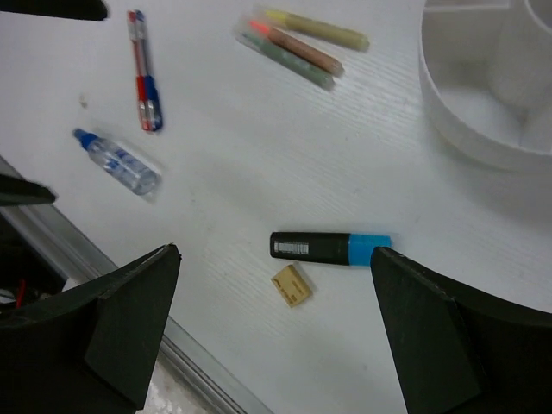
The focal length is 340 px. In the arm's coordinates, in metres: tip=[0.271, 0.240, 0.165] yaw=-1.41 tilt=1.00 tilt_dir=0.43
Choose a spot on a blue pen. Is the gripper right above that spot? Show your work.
Blue pen: at (346, 249)
Where the gripper would land: (342, 245)
Offset right in the image ≈ 0.002 m
Offset up in the image ≈ -0.003 m
Image right, in the arm's axes = (cos(yaw), sin(yaw)) = (cos(-1.41), sin(-1.41)) = (0.160, -0.987)
Image up, in the arm's axes = (-sin(yaw), cos(yaw)) = (0.987, 0.160)
Move = offset right × image right + offset up × image up = 0.002 × (0.160, -0.987) + (-0.003) × (0.987, 0.160) = (-0.003, -0.002) m
Goal = tip + move = (0.271, 0.240) + (-0.003, -0.002) = (0.268, 0.238) m
Distance to move = √((-0.003)² + (-0.002)²) = 0.004 m
Lined up (within 0.02 m)? 0.004 < 0.02, so yes
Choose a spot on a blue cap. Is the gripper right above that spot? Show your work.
Blue cap: at (363, 245)
Where the gripper would land: (342, 245)
Offset right in the image ≈ 0.016 m
Offset up in the image ≈ 0.000 m
Image right, in the arm's axes = (cos(yaw), sin(yaw)) = (cos(-1.41), sin(-1.41)) = (0.160, -0.987)
Image up, in the arm's axes = (-sin(yaw), cos(yaw)) = (0.987, 0.160)
Move = offset right × image right + offset up × image up = 0.016 × (0.160, -0.987) + 0.000 × (0.987, 0.160) = (0.003, -0.016) m
Goal = tip + move = (0.271, 0.240) + (0.003, -0.016) = (0.274, 0.224) m
Distance to move = √(0.003² + (-0.016)²) = 0.016 m
Lined up (within 0.02 m)? 0.016 < 0.02, so yes
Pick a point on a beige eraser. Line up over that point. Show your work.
Beige eraser: at (290, 284)
Where the gripper would land: (342, 245)
Offset right in the image ≈ -0.049 m
Offset up in the image ≈ -0.035 m
Image right, in the arm's axes = (cos(yaw), sin(yaw)) = (cos(-1.41), sin(-1.41)) = (0.160, -0.987)
Image up, in the arm's axes = (-sin(yaw), cos(yaw)) = (0.987, 0.160)
Move = offset right × image right + offset up × image up = -0.049 × (0.160, -0.987) + (-0.035) × (0.987, 0.160) = (-0.042, 0.043) m
Goal = tip + move = (0.271, 0.240) + (-0.042, 0.043) = (0.229, 0.283) m
Distance to move = √((-0.042)² + 0.043²) = 0.060 m
Lined up before moving (within 0.02 m)? 0.060 ≥ 0.02, so no
